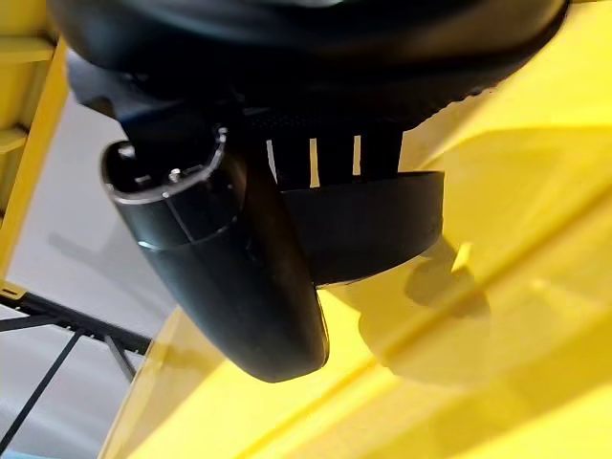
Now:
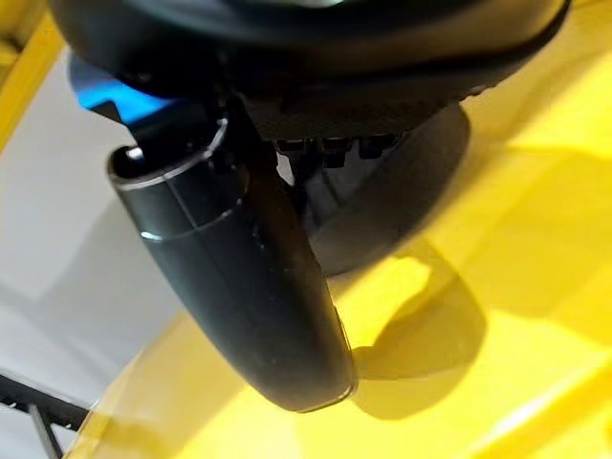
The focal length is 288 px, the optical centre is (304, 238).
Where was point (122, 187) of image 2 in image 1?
on the gripper
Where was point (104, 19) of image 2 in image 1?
on the gripper
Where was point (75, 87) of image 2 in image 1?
on the gripper
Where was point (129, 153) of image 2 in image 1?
on the gripper
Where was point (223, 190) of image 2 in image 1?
on the gripper
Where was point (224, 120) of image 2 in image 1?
on the gripper
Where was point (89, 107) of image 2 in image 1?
on the gripper
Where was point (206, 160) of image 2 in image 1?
on the gripper
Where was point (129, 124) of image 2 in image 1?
on the gripper
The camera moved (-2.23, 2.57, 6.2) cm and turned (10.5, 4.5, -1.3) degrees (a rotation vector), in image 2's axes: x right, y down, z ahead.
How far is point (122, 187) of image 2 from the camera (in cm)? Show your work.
In image 1: it moves with the camera, so can't triangulate
Estimated depth ≈ 5.2 cm
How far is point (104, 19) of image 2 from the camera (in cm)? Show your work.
In image 1: it moves with the camera, so can't triangulate
Estimated depth ≈ 4.2 cm
